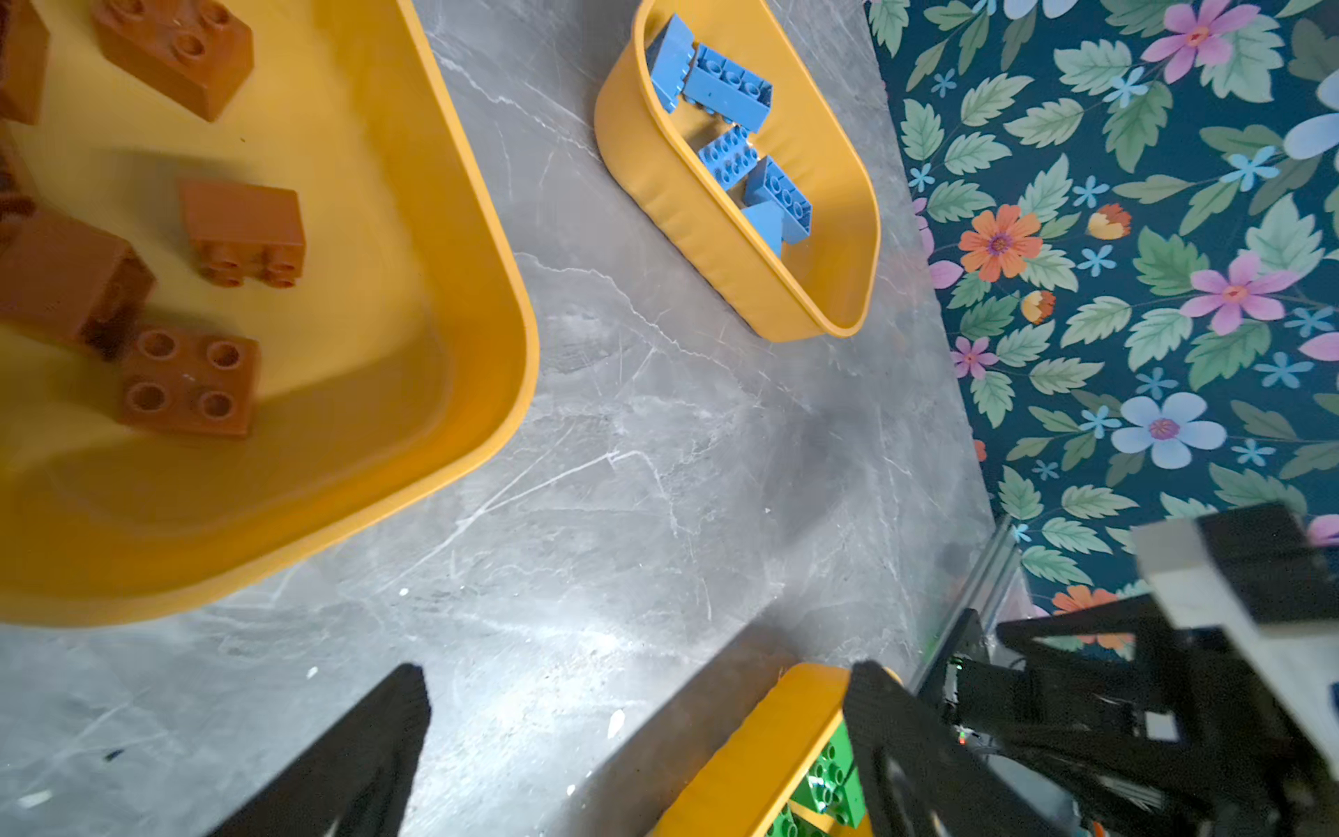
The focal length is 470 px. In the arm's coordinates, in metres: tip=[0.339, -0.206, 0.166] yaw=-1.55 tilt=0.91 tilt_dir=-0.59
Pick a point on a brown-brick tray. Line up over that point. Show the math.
Brown-brick tray: pixel (508, 311)
Spot straight below the gripper: (440, 610)
Gap right in the image: about -0.001 m
Gap up in the image: about 0.112 m
Image right, in the arm's axes = (cos(yaw), sin(yaw)) = (cos(-1.55), sin(-1.55)) = (0.021, -1.000)
Image up, in the arm's axes = (-sin(yaw), cos(yaw)) = (1.000, 0.021)
Move = gap right * image right + gap up * image up = -0.001 * (0.021, -1.000) + 0.112 * (1.000, 0.021) = (0.112, 0.003) m
New position = tip + move = (0.339, -0.206) + (0.112, 0.003) = (0.451, -0.203) m
Distance to move = sqrt(0.112^2 + 0.003^2) = 0.112 m
Lined up before moving (within 0.02 m)? 0.112 >= 0.02, so no
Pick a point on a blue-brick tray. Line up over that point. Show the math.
Blue-brick tray: pixel (653, 182)
Spot straight below the gripper: (440, 610)
Gap right in the image: about 0.092 m
Gap up in the image: about 0.228 m
Image right, in the arm's axes = (cos(yaw), sin(yaw)) = (cos(-1.55), sin(-1.55)) = (0.021, -1.000)
Image up, in the arm's axes = (-sin(yaw), cos(yaw)) = (1.000, 0.021)
Move = gap right * image right + gap up * image up = 0.092 * (0.021, -1.000) + 0.228 * (1.000, 0.021) = (0.230, -0.087) m
New position = tip + move = (0.339, -0.206) + (0.230, -0.087) = (0.569, -0.293) m
Distance to move = sqrt(0.230^2 + (-0.087)^2) = 0.246 m
Lined up before moving (within 0.02 m)? 0.246 >= 0.02, so no
